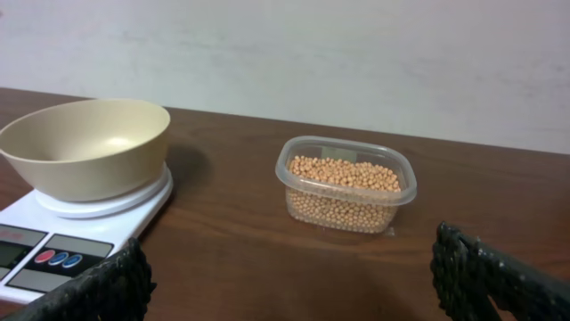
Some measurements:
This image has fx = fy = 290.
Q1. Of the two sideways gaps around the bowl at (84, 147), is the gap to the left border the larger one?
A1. No.

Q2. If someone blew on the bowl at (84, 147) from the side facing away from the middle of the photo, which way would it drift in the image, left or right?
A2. Right.

